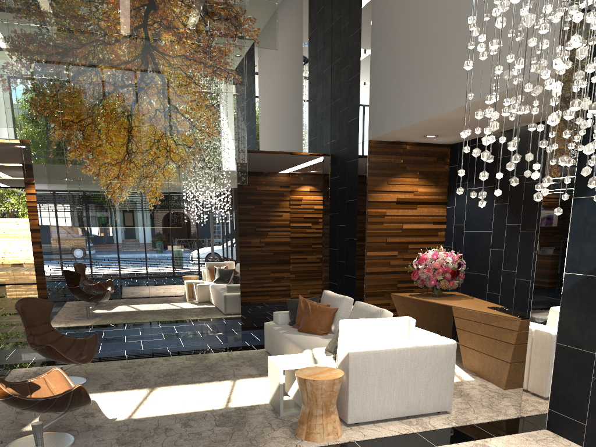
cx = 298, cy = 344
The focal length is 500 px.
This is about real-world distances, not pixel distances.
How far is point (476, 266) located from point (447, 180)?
1.42 m

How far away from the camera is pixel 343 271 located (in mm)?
7902

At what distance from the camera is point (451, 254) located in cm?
657

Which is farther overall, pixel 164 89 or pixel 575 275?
pixel 164 89

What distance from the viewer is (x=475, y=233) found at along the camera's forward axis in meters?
6.81

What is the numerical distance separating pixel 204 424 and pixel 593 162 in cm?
332

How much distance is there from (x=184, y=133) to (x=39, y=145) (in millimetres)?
1721

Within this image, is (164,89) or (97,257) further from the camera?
(97,257)

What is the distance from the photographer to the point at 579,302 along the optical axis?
12.4 feet

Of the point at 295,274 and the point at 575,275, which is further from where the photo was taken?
the point at 295,274

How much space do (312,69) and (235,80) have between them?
1.74 m

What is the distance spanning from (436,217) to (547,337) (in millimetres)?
3740

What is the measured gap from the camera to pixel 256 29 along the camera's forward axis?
6461 millimetres

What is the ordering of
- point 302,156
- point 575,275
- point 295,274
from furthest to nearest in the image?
point 295,274 → point 302,156 → point 575,275

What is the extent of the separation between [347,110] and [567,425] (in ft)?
17.9

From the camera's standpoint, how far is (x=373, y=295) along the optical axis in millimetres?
7309

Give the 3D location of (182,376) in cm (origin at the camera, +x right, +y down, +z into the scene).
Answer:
(-131, 37, 569)

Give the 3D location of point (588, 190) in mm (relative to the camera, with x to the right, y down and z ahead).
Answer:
(2102, -1112, 3636)

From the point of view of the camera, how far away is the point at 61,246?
7113 millimetres

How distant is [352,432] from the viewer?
412cm

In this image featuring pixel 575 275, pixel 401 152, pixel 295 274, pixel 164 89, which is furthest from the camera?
pixel 295 274

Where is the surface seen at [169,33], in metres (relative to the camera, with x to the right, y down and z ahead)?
(-1.58, -3.81, 6.16)

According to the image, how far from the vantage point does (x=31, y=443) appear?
153 inches
